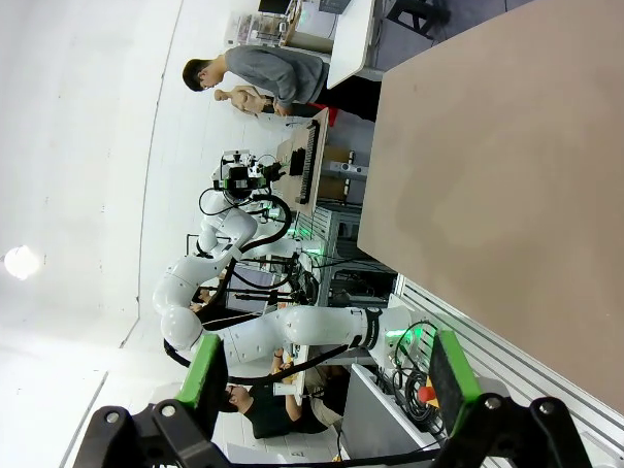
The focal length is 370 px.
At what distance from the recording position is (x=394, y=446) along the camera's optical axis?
0.933m

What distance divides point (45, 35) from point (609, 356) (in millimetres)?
6367

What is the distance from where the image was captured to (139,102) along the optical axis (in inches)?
176.76

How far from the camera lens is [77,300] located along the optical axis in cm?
456.7

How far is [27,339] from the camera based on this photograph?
341.2cm

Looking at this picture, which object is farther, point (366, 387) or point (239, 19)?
point (239, 19)

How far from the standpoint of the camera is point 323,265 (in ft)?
6.855

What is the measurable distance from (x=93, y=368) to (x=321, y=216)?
303.7cm

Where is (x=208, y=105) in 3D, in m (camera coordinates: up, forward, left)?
(1.735, 4.748, 1.397)

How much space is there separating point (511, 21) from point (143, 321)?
5230mm

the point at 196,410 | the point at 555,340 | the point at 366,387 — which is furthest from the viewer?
the point at 366,387

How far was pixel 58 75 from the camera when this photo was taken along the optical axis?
410.5cm

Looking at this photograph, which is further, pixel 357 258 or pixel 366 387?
pixel 357 258

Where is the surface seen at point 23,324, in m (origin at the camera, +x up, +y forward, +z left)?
(-1.154, 3.699, 3.713)

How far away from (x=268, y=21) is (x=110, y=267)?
4.054 meters

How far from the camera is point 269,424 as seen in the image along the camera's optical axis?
108.10 inches

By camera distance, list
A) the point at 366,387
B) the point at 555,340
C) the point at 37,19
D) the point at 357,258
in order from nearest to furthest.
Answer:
the point at 555,340 < the point at 366,387 < the point at 357,258 < the point at 37,19

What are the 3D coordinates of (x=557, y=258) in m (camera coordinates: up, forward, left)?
(-0.034, 0.451, -0.347)

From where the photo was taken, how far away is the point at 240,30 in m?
4.683

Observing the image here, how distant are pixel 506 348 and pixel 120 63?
5417 millimetres

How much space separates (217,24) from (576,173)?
210.27 inches

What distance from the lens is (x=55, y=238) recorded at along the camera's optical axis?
172.99 inches

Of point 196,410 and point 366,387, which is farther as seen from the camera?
point 366,387
